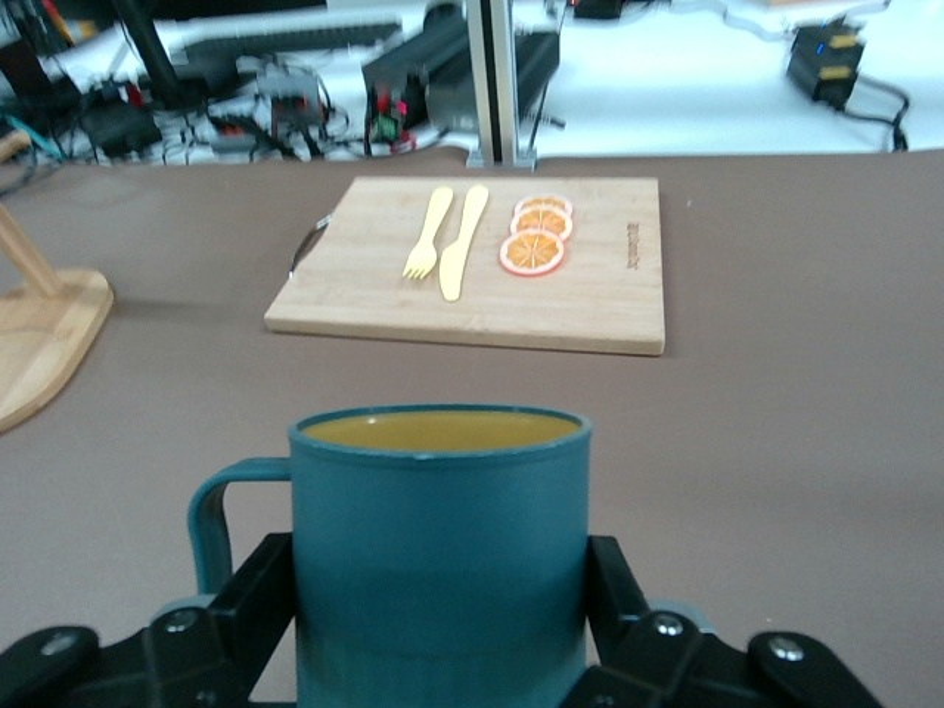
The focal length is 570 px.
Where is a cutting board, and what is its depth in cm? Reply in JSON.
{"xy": [598, 303], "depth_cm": 45.6}
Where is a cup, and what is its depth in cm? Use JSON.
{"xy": [440, 512], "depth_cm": 10.9}
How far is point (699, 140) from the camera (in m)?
0.680
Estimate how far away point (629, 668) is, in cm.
9.4
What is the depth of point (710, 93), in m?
0.773
